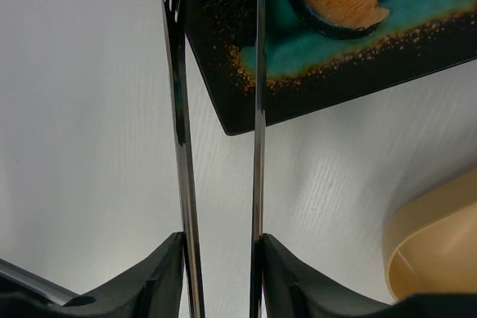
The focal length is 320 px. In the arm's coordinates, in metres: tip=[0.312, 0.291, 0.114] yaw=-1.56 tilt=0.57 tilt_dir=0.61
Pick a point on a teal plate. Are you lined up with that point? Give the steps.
Teal plate: pixel (429, 35)
Spot straight below the gripper: (270, 172)
Offset right in the picture ≈ 0.082 m
Offset up in the picture ≈ 0.087 m
Picture right, in the arm's axes = (cos(yaw), sin(yaw)) = (cos(-1.56), sin(-1.56)) = (0.011, -1.000)
Picture up, in the arm's axes = (-sin(yaw), cos(yaw)) = (1.000, 0.011)
Move = offset right * picture right + offset up * picture up = 0.082 * (0.011, -1.000) + 0.087 * (1.000, 0.011) = (0.088, -0.081) m
New position = tip + move = (0.312, 0.291) + (0.088, -0.081) = (0.400, 0.210) m
Length of the move = sqrt(0.088^2 + (-0.081)^2) = 0.120 m
Lined up (within 0.02 m)? 0.120 >= 0.02, so no
